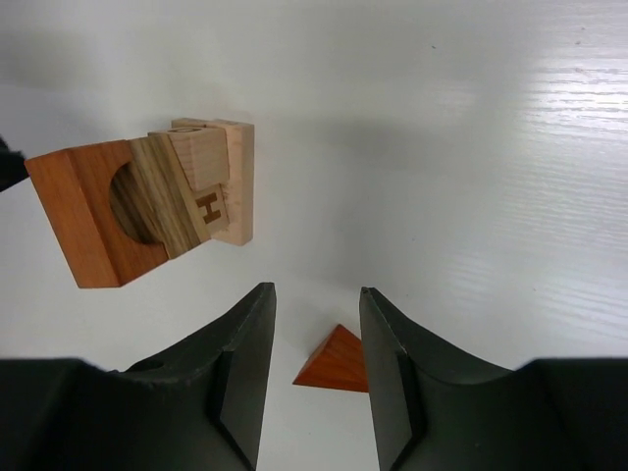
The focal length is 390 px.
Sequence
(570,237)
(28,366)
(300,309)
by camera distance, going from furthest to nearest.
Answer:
(300,309) > (570,237) > (28,366)

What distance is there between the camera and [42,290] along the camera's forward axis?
0.379m

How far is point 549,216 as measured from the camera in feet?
0.604

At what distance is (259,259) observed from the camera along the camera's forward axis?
26.0 cm

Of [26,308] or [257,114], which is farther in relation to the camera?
[26,308]

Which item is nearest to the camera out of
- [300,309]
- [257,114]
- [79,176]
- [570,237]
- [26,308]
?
[79,176]

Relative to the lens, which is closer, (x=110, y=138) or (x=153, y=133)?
(x=153, y=133)

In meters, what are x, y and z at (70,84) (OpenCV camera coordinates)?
(-0.179, -0.111, 0.272)

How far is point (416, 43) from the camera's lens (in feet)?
0.593

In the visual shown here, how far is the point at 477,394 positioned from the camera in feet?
0.143

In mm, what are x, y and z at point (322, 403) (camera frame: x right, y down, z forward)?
(1, 121, 284)

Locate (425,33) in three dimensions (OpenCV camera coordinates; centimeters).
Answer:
(4.8, -9.6, 17.8)

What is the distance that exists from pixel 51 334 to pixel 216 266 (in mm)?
256

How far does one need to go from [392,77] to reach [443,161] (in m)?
0.049

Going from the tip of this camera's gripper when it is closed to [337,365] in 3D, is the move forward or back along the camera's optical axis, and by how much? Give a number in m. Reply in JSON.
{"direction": "forward", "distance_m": 0.081}

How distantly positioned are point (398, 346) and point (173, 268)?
0.812 ft

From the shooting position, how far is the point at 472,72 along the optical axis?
17.6cm

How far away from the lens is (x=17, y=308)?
411mm

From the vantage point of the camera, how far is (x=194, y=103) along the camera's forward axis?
23.8 cm

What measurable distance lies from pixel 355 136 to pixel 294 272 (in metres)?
0.096

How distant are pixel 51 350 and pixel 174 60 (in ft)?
1.167

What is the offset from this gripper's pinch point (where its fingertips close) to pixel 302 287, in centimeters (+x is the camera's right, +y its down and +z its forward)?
(-0.9, 1.0, 10.6)

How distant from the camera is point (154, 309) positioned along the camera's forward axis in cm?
32.1

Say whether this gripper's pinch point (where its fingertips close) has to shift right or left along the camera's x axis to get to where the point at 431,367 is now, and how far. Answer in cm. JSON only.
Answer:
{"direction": "right", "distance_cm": 2.3}

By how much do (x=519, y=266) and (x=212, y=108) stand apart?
196 mm

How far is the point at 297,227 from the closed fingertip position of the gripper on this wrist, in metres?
0.097

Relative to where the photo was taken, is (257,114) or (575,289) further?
(257,114)
